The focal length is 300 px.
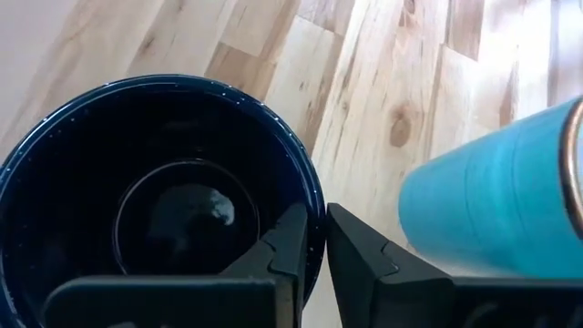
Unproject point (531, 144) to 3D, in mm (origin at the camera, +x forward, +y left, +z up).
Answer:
(130, -106, 10)

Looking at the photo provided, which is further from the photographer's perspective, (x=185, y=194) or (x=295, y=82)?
(x=295, y=82)

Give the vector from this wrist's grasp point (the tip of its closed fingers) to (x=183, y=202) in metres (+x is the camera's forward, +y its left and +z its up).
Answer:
(0.035, 0.064, 0.001)

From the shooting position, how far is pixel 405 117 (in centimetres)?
24.1

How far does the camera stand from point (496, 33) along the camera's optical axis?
0.300m

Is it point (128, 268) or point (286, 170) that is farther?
point (128, 268)

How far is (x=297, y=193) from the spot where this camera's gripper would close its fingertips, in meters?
0.013

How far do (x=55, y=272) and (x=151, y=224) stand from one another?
0.041 metres

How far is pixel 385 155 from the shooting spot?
0.745 ft

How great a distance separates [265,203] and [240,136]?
0.122ft

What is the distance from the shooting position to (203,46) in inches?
7.98

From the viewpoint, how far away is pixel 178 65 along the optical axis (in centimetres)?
19.5

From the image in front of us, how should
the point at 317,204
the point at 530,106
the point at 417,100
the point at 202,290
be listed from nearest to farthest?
1. the point at 202,290
2. the point at 317,204
3. the point at 417,100
4. the point at 530,106

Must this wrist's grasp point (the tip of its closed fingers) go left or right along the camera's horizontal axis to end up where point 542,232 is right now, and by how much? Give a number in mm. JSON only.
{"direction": "right", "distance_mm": 93}

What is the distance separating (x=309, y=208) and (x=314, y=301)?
0.111 meters

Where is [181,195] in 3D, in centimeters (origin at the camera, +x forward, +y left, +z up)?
(14.5, 5.5, -1.4)

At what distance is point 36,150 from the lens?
9.3cm

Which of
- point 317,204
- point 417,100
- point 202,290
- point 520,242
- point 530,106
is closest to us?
point 202,290

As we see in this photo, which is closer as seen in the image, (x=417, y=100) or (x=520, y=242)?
(x=520, y=242)

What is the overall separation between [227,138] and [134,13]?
136mm

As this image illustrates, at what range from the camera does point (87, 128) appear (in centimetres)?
10.4

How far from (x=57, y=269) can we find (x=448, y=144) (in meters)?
0.266

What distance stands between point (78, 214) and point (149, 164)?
3.4 centimetres

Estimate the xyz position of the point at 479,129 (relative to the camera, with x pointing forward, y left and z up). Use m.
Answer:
(0.263, -0.167, 0.033)

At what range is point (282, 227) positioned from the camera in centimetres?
8.2

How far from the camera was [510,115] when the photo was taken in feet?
0.915

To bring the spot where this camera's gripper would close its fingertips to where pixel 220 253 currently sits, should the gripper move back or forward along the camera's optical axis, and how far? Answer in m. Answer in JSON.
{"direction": "forward", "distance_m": 0.036}
